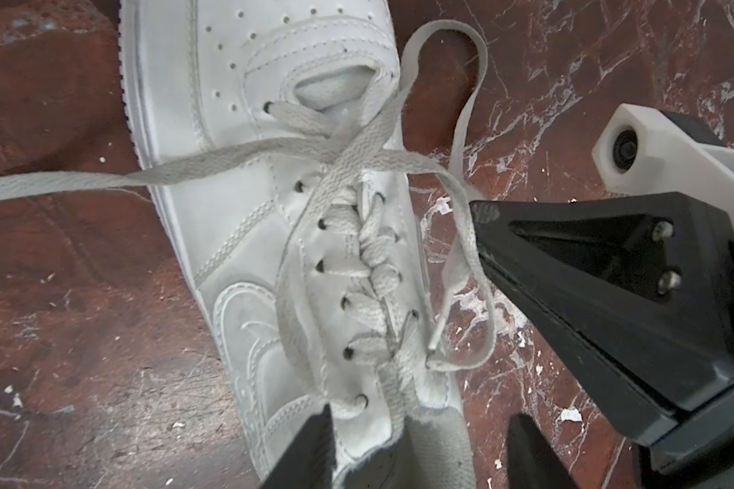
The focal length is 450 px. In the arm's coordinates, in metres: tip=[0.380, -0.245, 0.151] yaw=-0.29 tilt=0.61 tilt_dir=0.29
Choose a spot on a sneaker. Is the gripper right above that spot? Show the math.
Sneaker: pixel (265, 75)
Going straight down, the gripper lands at: (331, 342)
Error right in the picture ≈ -0.009 m
Error up in the picture ≈ 0.077 m
Picture right, in the arm's axes = (cos(yaw), sin(yaw)) = (cos(-0.29), sin(-0.29)) = (0.958, -0.286)
Picture up, in the arm's axes = (-sin(yaw), cos(yaw)) = (0.286, 0.958)
Move = error right × picture right + error up × picture up = -0.009 × (0.958, -0.286) + 0.077 × (0.286, 0.958) = (0.013, 0.076) m
New position = tip + move = (0.380, -0.245) + (0.013, 0.076) = (0.393, -0.169) m
Distance to move = √(0.013² + 0.076²) = 0.077 m
Lined up (within 0.02 m)? 0.077 ≥ 0.02, so no
